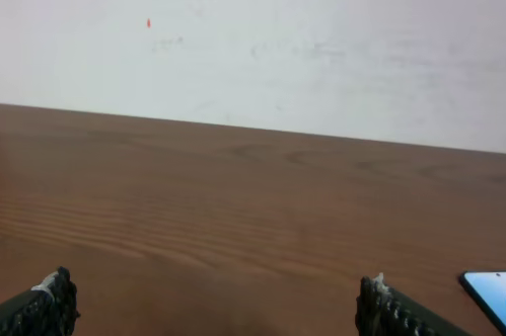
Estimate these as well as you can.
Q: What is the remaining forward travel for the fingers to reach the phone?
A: 155 millimeters in the pointing direction.
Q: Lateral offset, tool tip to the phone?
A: 263 millimeters right, more or less.
